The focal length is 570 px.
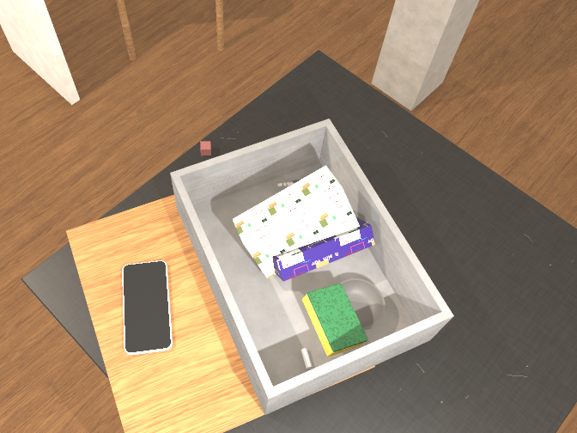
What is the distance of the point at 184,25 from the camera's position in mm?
2503

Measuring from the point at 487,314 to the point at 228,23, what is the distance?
194.8 cm

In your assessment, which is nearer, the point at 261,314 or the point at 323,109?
the point at 261,314

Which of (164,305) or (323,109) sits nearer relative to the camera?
(164,305)

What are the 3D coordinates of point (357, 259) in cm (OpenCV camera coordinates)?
(12.2, 7.7, 101.6)

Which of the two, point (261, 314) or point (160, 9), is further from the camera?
point (160, 9)

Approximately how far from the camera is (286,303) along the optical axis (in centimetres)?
96.5

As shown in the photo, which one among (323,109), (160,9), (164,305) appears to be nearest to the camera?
(164,305)

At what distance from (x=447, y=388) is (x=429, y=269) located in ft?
0.679

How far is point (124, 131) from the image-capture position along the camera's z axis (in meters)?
2.197

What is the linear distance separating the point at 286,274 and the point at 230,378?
0.615ft

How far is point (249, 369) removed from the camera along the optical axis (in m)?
0.860

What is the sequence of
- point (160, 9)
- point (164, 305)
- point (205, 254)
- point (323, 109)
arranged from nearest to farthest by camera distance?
1. point (205, 254)
2. point (164, 305)
3. point (323, 109)
4. point (160, 9)

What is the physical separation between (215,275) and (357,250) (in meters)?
0.246

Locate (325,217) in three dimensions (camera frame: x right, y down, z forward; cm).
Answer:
(5.9, 0.2, 91.2)

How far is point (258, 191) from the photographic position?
1.071 meters

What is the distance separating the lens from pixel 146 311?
933 mm

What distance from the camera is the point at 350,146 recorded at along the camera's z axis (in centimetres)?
114.2

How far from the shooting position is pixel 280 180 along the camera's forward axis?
1.086 metres

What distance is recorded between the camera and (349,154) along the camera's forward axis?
98.3cm

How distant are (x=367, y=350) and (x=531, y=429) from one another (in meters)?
0.307

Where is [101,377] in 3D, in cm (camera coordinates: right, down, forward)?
(-58.0, 50.1, 173.0)

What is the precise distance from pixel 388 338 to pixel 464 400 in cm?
19.6
